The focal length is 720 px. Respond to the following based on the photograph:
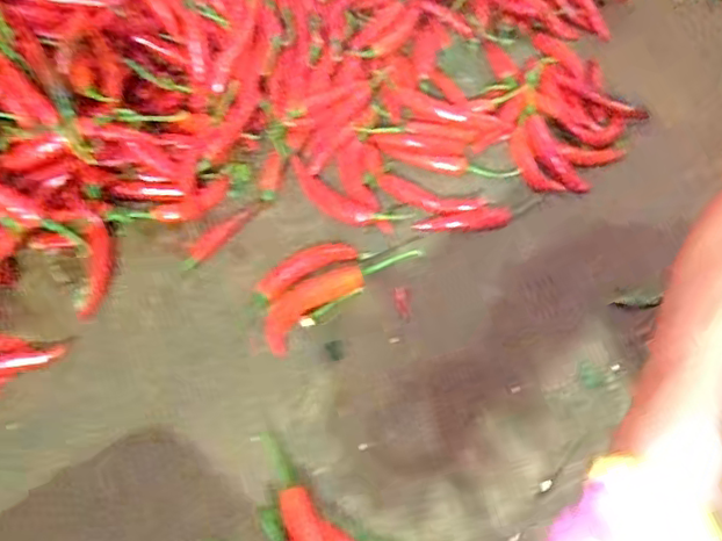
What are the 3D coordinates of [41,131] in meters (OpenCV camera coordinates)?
(-0.281, -0.122, 0.630)

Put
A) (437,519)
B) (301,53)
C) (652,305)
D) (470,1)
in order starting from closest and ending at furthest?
(437,519)
(652,305)
(301,53)
(470,1)

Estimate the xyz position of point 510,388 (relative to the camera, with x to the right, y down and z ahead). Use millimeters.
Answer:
(127, 100, 610)

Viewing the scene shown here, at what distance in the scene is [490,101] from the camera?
79.2cm

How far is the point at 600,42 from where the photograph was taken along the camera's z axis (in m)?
0.968

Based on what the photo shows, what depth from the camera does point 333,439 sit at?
0.568 m

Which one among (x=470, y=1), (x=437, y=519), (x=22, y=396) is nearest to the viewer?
(x=437, y=519)

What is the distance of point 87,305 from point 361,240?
0.852 ft

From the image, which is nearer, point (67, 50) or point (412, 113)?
point (67, 50)

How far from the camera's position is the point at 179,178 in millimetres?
731

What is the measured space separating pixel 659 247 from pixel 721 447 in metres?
0.463

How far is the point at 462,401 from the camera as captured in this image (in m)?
0.602

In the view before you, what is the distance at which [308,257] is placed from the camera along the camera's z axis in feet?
2.195

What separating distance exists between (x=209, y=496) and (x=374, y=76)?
1.629 feet

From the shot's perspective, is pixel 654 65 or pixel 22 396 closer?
pixel 22 396

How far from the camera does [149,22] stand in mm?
747

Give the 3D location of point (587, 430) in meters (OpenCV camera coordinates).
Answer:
(0.184, 0.129, 0.580)

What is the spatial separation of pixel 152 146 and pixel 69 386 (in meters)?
0.248

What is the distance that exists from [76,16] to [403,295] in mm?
391

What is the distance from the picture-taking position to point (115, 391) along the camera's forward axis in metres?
0.607

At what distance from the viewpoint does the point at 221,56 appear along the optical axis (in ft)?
2.550

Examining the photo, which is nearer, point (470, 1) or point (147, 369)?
point (147, 369)

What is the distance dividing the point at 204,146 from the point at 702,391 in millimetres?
580
